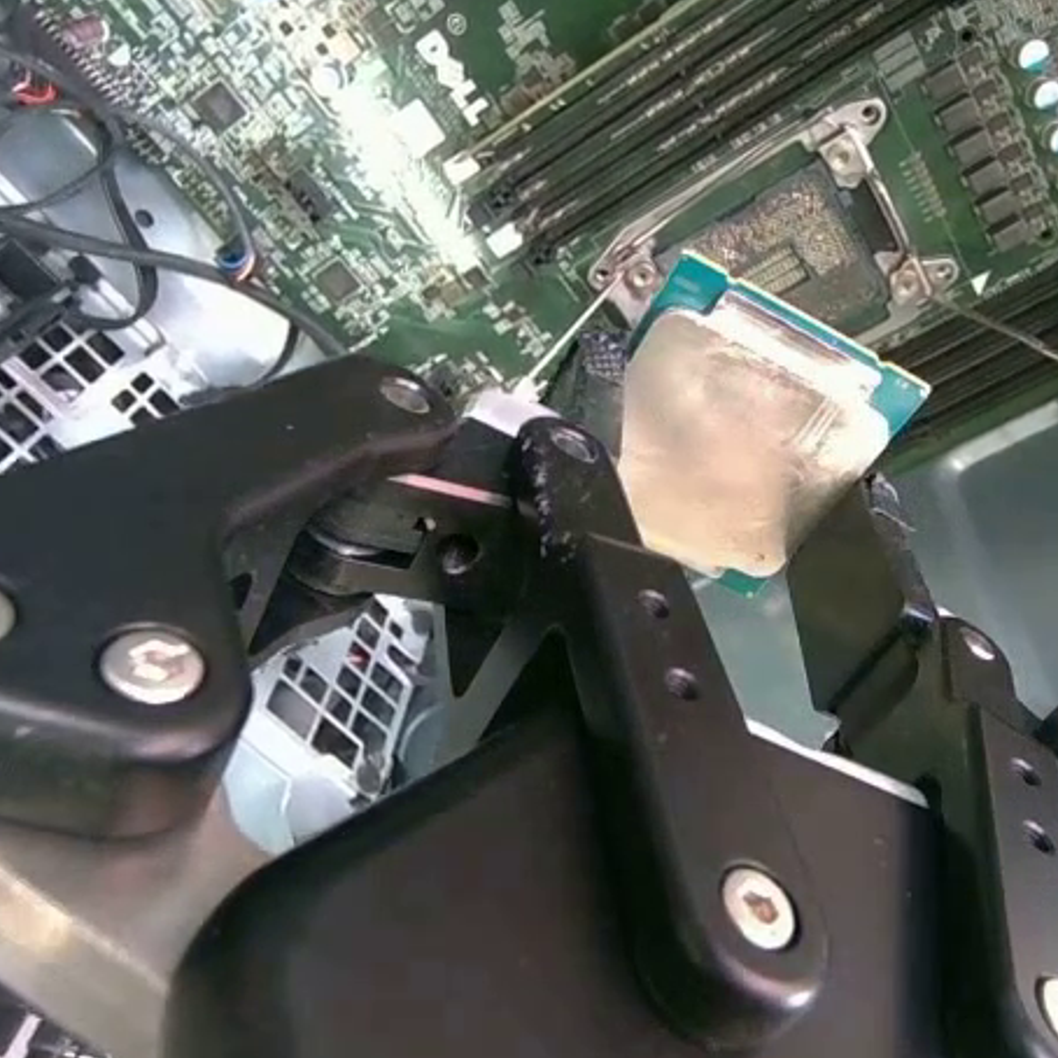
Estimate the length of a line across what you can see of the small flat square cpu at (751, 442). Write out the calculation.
Actual size ≈ 4.0 cm
Endpoints: (625, 369), (838, 493)
Apparent size = √((838 - 625)² + (493 - 369)²) = 246 px
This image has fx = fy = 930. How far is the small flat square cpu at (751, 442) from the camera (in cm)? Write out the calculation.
Distance = focal length · actual size / apparent size = 930 · 4.0 / 246 = 15.1 cm
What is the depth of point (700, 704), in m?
0.078
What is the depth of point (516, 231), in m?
0.275
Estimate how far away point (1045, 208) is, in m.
0.283
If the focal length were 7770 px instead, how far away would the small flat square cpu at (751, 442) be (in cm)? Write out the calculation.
Distance = focal length · actual size / apparent size = 7770 · 4.0 / 246 = 126.3 cm
